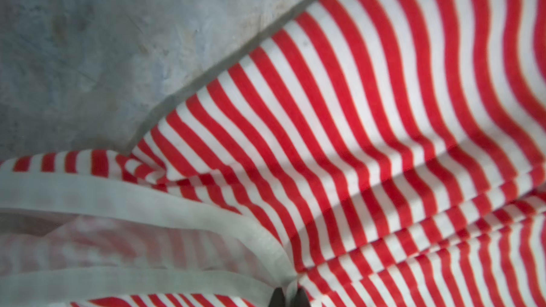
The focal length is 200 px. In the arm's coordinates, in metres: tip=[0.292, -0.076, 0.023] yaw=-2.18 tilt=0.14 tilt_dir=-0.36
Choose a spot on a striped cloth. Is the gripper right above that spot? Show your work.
Striped cloth: at (387, 135)
Going straight down, the gripper lands at: (284, 285)
Offset right in the picture ≈ 0.042 m
Offset up in the picture ≈ 0.068 m
Picture right, in the arm's axes = (cos(yaw), sin(yaw)) = (cos(-2.18), sin(-2.18)) = (-0.572, -0.820)
Picture up, in the arm's axes = (-sin(yaw), cos(yaw)) = (0.820, -0.572)
Move = offset right × picture right + offset up × picture up = 0.042 × (-0.572, -0.820) + 0.068 × (0.820, -0.572) = (0.032, -0.073) m
Target = tip + move = (0.292, -0.076) + (0.032, -0.073) = (0.324, -0.149) m
Distance to move = √(0.032² + (-0.073)²) = 0.080 m
Lined up (within 0.02 m)? 0.080 ≥ 0.02, so no
